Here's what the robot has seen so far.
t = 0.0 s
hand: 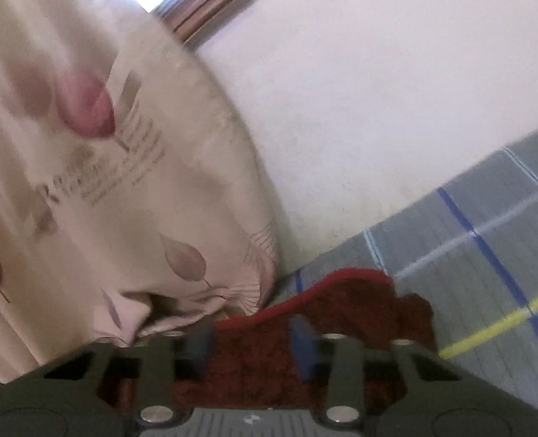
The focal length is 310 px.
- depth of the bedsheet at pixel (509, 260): 21.4 cm
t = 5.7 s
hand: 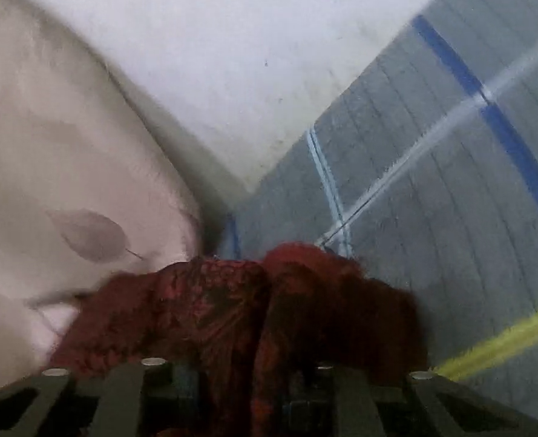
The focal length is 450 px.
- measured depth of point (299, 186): 30.7 cm
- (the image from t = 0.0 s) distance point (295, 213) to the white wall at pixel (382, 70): 21.8 cm
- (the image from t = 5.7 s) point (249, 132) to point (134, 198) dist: 13.7 cm
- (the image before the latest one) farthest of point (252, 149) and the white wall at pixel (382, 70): point (252, 149)
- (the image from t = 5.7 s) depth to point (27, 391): 7.2 cm
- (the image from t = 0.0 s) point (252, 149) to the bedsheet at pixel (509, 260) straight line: 31.2 cm
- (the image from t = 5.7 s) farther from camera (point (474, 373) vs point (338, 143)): point (338, 143)
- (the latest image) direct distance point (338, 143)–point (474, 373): 17.9 cm
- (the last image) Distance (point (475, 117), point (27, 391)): 20.2 cm
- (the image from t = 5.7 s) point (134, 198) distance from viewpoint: 42.0 cm
